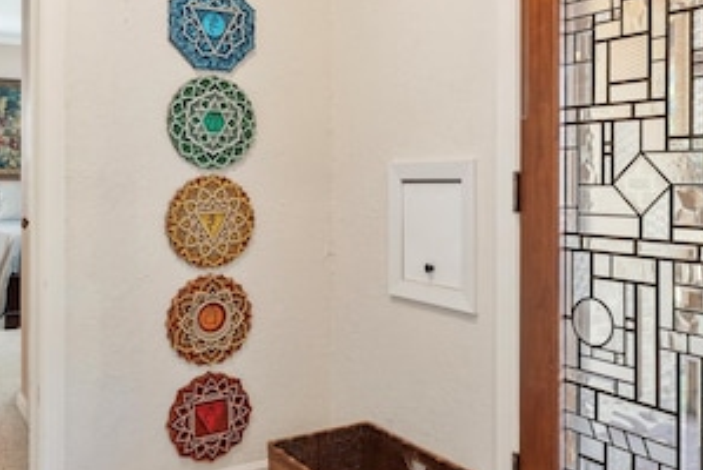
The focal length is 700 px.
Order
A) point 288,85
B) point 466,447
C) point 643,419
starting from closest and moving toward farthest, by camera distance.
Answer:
point 643,419
point 466,447
point 288,85

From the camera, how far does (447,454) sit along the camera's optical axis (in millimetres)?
2150

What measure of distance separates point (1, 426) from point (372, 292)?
1.86 meters

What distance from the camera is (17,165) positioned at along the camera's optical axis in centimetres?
685

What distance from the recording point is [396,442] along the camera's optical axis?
90.8 inches

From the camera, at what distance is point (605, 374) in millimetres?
1729

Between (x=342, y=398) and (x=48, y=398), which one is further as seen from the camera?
(x=342, y=398)

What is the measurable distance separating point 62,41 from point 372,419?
1.61 m

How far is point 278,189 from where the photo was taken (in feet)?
8.35

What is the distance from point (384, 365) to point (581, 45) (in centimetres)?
123

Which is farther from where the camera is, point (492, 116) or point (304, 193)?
point (304, 193)

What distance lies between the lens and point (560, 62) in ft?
5.76

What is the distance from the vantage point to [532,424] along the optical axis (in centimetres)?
188

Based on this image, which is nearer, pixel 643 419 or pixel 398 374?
pixel 643 419

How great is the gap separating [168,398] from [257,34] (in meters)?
1.30

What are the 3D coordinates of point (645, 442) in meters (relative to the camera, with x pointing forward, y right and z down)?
(1.66, 0.66, 0.46)

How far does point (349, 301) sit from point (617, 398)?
3.60 feet

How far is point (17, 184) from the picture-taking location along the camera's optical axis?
6.73m

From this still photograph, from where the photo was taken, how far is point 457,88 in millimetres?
2034

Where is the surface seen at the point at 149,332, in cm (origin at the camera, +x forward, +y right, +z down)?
(232, -67, 32)

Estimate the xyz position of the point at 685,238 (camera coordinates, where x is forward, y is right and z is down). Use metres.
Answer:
(1.54, 0.71, 0.00)

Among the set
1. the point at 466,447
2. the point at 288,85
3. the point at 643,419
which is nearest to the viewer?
the point at 643,419

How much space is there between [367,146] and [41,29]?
1.13m
